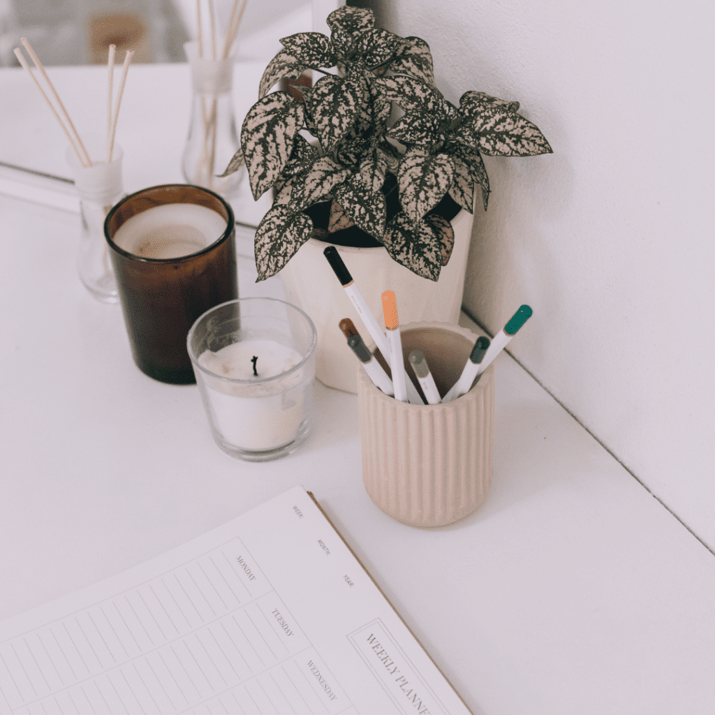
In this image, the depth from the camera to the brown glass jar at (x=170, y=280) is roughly 75 centimetres.
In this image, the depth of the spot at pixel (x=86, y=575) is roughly 68 centimetres.
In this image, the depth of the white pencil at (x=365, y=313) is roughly 67 centimetres.
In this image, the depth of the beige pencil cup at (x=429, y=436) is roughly 66 centimetres.
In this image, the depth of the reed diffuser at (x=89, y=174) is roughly 81 centimetres.
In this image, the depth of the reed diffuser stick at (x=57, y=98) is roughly 79 centimetres.
